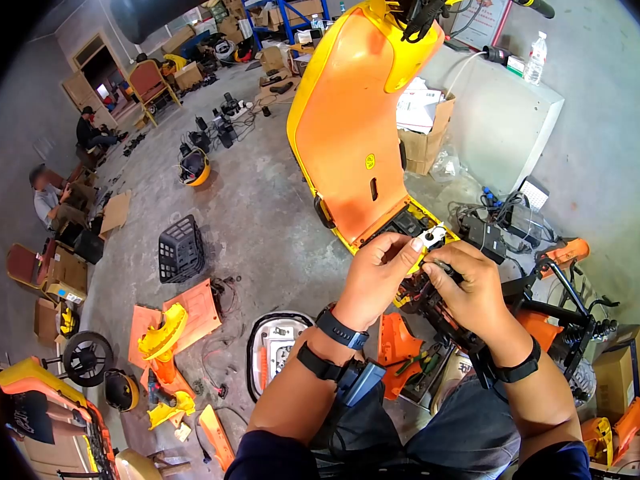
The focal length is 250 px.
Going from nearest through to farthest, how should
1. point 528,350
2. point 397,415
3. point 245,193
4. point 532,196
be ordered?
1. point 528,350
2. point 397,415
3. point 532,196
4. point 245,193

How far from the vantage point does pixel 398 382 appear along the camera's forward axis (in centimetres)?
68.5

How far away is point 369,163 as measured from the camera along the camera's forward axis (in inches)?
24.04

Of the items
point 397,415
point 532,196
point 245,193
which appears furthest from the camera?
point 245,193

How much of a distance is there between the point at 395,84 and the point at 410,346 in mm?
759

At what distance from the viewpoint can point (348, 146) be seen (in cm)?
49.5

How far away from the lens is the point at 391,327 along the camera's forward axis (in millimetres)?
782

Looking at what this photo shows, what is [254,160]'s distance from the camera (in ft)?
4.515

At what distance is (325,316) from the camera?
29.2 cm

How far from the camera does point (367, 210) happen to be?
74.7 centimetres

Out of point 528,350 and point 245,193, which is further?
point 245,193

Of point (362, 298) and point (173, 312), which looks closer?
point (362, 298)

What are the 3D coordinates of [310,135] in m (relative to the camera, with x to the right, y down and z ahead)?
(-0.019, -0.196, 0.435)

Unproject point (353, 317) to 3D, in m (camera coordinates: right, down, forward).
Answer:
(0.039, 0.092, 0.280)

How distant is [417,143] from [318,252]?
0.617 m

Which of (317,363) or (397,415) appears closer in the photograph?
(317,363)

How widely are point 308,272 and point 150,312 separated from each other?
870 mm

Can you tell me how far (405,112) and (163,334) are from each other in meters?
1.434

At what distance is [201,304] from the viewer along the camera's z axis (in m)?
0.937

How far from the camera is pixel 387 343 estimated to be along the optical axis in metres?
0.771

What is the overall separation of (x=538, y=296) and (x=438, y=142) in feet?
2.668

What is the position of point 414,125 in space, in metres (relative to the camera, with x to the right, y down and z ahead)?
(0.383, -0.482, 0.894)

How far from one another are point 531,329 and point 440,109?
2.758ft
